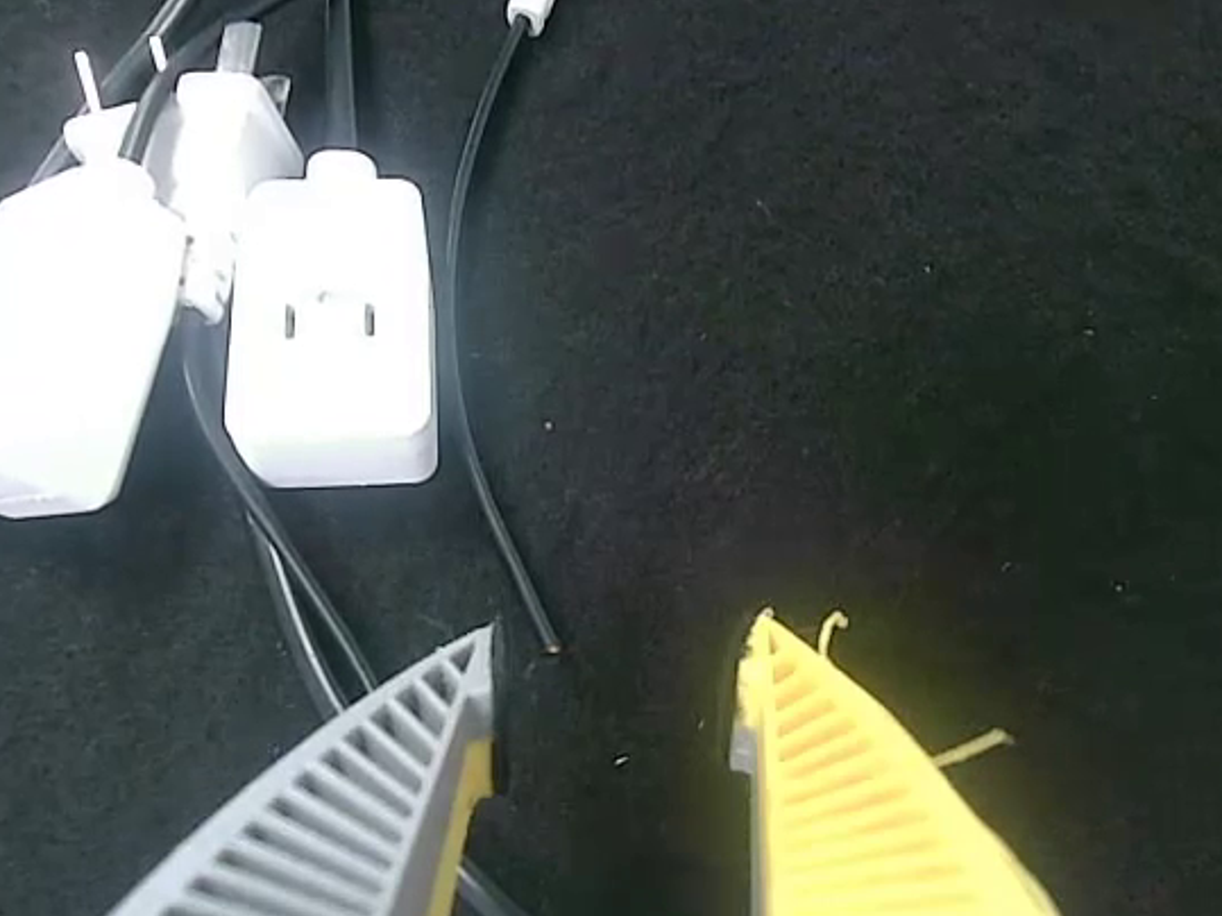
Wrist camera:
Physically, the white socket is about 5.8 cm in length.
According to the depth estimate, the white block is 15.0 cm from the camera.
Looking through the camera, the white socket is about 15.9 cm away.
